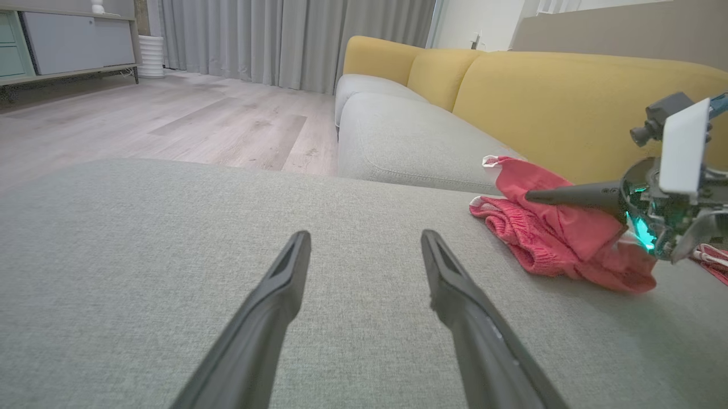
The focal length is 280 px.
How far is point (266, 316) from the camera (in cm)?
7.0
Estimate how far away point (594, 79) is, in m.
0.725
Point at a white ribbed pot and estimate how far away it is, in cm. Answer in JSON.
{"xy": [150, 43], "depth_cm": 238.4}
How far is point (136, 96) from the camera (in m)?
1.965
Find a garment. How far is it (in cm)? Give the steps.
Position in the image: (567, 240)
Endpoints: (530, 272), (580, 208)
Size in the image = sqrt((580 - 530)^2 + (272 - 208)^2) = 81 px
Real size: about 7.5 cm
Distance = focal length * real size / size in the image = 280 * 7.5 / 81 = 25.9 cm
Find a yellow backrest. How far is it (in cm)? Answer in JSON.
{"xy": [557, 103], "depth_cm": 83.2}
